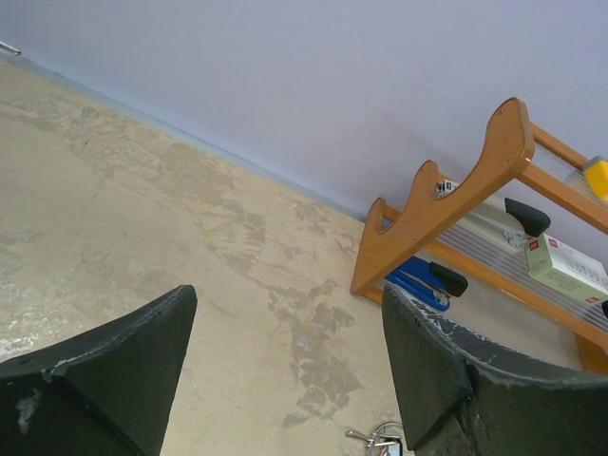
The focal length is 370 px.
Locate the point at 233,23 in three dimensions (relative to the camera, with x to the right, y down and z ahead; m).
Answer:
(-0.094, -0.259, 0.456)

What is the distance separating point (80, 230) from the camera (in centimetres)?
42.8

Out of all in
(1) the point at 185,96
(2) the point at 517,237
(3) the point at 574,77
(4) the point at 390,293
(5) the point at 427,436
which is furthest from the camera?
(1) the point at 185,96

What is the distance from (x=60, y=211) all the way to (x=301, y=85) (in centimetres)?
34.1

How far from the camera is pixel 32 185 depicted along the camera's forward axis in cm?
43.2

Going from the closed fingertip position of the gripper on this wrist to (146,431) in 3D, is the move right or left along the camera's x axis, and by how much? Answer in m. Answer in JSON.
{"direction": "left", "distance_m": 0.037}

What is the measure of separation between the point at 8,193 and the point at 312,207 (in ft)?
1.29

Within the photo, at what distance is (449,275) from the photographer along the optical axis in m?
0.55

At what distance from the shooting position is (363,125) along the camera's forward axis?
0.54 meters

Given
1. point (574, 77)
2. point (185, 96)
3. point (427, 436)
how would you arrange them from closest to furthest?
point (427, 436) < point (574, 77) < point (185, 96)

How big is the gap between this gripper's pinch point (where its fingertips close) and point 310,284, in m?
0.38

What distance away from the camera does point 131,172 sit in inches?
19.60

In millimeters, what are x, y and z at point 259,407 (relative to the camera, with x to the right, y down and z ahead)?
(-54, 195, 407)

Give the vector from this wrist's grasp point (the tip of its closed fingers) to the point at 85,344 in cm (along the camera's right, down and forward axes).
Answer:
(-4.4, 0.2, -6.3)

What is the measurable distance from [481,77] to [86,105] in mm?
537

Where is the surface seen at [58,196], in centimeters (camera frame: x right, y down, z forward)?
(-30.0, -4.2, 43.8)

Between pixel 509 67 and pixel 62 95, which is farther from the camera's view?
pixel 62 95

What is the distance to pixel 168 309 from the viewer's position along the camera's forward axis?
11.6 cm

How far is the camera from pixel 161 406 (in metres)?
0.11

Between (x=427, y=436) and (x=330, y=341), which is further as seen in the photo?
(x=330, y=341)

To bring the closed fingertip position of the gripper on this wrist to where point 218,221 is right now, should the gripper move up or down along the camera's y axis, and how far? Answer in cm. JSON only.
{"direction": "up", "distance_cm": 3.8}

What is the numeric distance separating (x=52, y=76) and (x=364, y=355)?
0.59 meters

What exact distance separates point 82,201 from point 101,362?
0.44 m

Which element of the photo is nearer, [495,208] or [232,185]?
[495,208]

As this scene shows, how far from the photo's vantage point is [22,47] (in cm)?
52.8

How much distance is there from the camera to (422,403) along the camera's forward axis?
3.90 inches

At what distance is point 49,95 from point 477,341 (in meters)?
0.62
